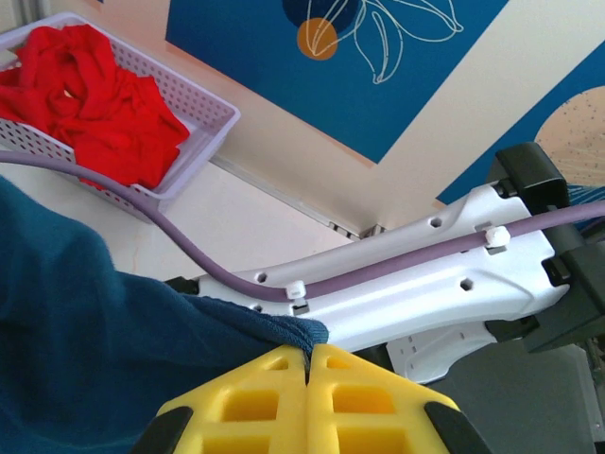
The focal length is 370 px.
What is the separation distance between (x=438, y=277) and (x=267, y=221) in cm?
49.1

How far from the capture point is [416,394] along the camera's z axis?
6.6cm

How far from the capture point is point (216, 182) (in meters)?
0.65

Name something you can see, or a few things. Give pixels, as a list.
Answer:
- t-shirt (85,331)

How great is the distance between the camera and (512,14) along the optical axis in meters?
0.45

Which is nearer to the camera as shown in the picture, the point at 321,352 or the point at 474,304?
the point at 321,352

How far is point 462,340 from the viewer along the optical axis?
11.66 inches

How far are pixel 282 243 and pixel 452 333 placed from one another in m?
0.37

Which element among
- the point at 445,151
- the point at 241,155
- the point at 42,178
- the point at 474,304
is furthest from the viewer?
the point at 241,155

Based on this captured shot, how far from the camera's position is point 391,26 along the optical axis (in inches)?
19.80

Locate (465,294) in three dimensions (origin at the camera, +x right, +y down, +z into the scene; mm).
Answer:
(76, 32, 174)

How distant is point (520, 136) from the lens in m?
0.55

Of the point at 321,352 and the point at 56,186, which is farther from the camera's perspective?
the point at 56,186

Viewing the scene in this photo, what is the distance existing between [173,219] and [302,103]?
0.28 meters

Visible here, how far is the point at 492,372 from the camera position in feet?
2.18

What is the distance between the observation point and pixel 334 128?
2.082 ft

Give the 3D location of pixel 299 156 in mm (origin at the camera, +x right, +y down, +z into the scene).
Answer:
(-7, -131, 696)
